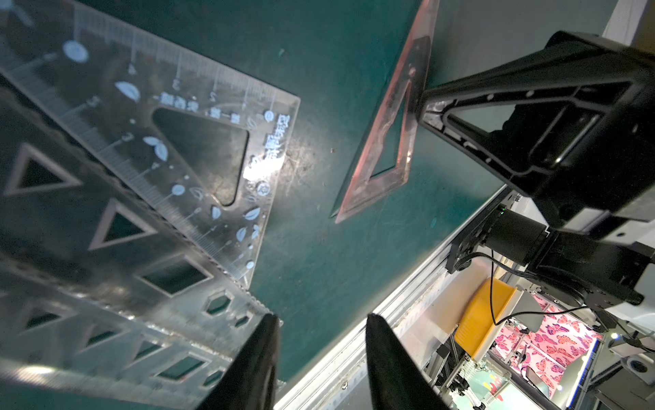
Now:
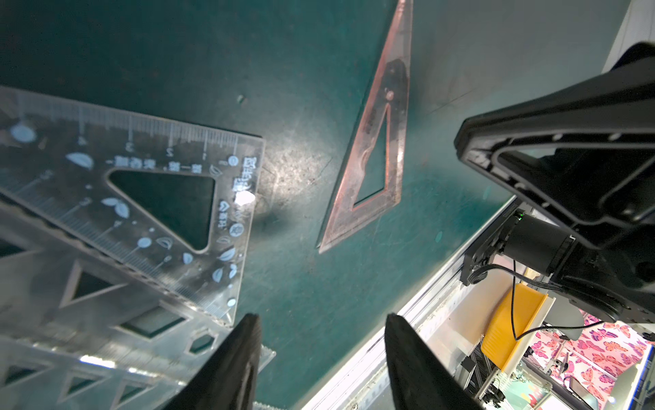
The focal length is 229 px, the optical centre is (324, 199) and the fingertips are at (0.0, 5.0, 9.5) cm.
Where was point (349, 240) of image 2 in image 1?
[359, 214]
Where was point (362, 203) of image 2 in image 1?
[375, 178]
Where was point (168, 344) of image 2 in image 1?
[187, 302]
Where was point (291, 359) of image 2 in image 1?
[295, 331]
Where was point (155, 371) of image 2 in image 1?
[172, 329]
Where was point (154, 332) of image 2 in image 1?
[176, 288]
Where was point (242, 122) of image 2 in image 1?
[281, 77]
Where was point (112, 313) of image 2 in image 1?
[139, 262]
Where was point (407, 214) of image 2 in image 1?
[410, 195]
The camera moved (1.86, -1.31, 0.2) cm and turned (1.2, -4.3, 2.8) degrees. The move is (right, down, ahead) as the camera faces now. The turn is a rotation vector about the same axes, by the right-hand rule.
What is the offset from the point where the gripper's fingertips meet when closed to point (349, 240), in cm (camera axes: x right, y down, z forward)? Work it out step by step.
Match in image 1: (359, 214)
Lens distortion: small
Corrected for the turn = (359, 214) rotated by (-1.2, 4.3, -2.8) degrees = (378, 217)
Shift in x = 378 - 349 = 29 px
Pixels from centre = 378 - 324 = 54 px
Depth = (focal length × move right - pixels from centre × move ahead) / shift = (229 × 1.86 - 54 × 0.2) / 29 = (425.94 - 10.8) / 29 = 415.14 / 29 = 14.3 cm
Right of the camera ≈ 1.6 cm
Down from the camera ≈ 2.4 cm
Offset = (right, down, depth) - fingertips = (1.6, 2.4, 14.3) - (0.0, 5.0, 9.5) = (1.6, -2.6, 4.8) cm
Between the fingers? no
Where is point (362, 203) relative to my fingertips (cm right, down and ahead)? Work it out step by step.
Match in image 1: (375, 178)
Lens distortion: small
Corrected for the turn = (375, 178) rotated by (-1.2, 4.3, -2.8) degrees = (392, 180)
Shift in x = 392 - 362 = 30 px
Pixels from centre = 392 - 324 = 68 px
Depth = (focal length × move right - pixels from centre × move ahead) / shift = (229 × 1.86 - 68 × 0.2) / 30 = (425.94 - 13.6) / 30 = 412.34 / 30 = 13.7 cm
Right of the camera = (x - centre x) × depth / focal length = (362 - 324) × 13.7 / 229 = 2.3 cm
Down from the camera = (y - centre y) × depth / focal length = (203 - 199) × 13.7 / 229 = 0.2 cm
Offset = (right, down, depth) - fingertips = (2.3, 0.2, 13.7) - (0.0, 5.0, 9.5) = (2.3, -4.8, 4.2) cm
Between the fingers? no
